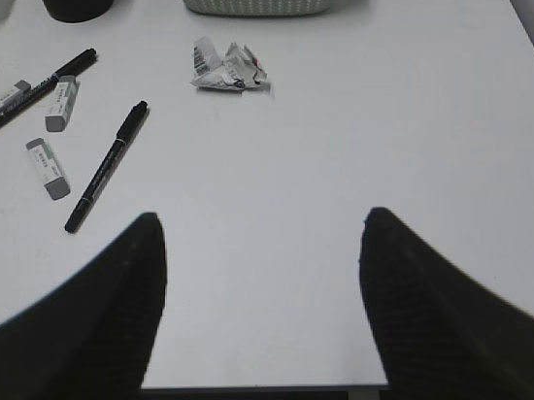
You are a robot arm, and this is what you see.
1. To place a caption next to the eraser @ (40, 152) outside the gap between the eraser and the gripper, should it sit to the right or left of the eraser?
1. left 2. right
1. left
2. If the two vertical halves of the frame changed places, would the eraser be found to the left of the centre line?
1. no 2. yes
1. no
